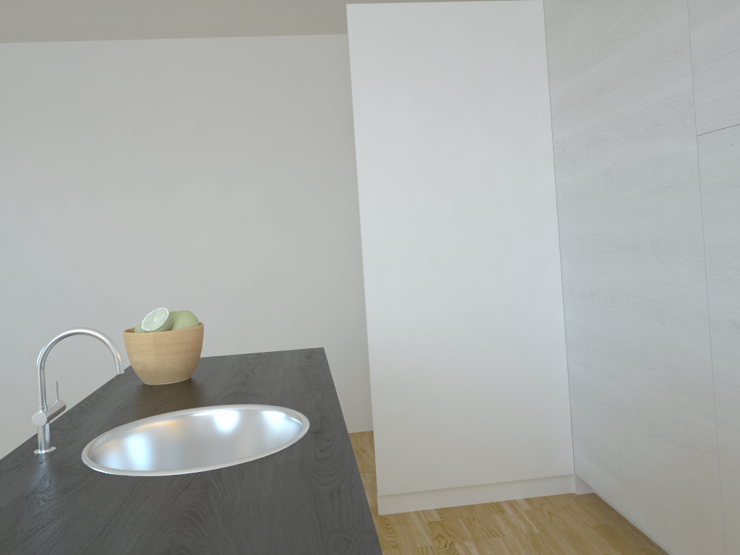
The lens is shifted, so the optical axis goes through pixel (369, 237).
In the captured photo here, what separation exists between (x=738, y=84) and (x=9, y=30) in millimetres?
3927

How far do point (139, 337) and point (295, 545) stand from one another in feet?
3.38

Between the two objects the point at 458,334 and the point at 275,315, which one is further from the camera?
the point at 275,315

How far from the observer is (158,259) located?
4193mm

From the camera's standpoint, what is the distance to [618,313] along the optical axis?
2567mm

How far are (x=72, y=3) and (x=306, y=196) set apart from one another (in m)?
1.76

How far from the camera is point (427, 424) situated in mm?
3010

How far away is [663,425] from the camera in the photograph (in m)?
2.30

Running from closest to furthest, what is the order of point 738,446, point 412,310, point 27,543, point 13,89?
1. point 27,543
2. point 738,446
3. point 412,310
4. point 13,89

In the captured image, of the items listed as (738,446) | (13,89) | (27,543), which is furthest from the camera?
(13,89)

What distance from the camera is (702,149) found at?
1986 millimetres

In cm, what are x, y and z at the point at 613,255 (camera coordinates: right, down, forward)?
(98, 7, 258)

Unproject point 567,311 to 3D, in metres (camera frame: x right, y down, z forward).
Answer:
(0.94, 0.35, 3.06)

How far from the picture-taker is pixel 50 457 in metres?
1.10

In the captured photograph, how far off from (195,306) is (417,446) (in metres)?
1.91

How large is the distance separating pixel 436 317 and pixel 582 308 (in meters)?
0.67

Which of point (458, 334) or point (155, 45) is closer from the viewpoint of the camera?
point (458, 334)

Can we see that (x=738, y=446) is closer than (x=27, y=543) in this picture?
No

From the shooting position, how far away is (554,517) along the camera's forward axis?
286cm

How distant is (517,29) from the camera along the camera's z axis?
3087 millimetres

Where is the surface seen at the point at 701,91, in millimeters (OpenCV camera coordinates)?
(1022, -449, 1972)

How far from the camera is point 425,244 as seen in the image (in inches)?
119

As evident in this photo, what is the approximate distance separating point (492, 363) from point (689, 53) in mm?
1627
